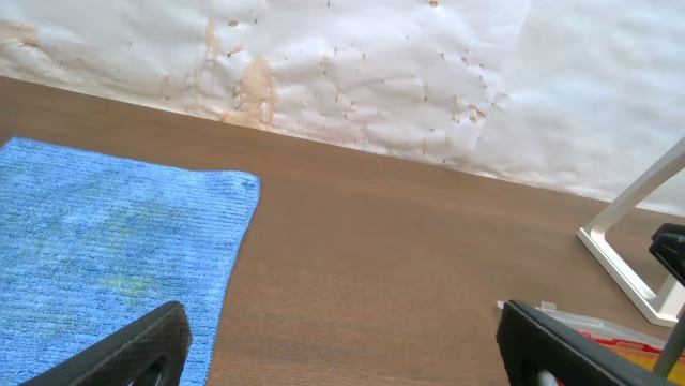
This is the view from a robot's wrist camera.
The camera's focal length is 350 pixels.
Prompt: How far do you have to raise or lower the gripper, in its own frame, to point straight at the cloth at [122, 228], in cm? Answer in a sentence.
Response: The up/down move of the end effector in its own frame that lines it up with the cloth at [122, 228] is 10.6 centimeters down.

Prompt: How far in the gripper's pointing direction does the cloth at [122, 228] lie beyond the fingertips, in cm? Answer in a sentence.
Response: To be level with the cloth at [122, 228], the gripper must still advance 20.0 centimeters.

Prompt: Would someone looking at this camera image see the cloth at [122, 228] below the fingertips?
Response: No.

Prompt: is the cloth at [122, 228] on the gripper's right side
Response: no

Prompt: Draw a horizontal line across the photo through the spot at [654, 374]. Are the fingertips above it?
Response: Yes.

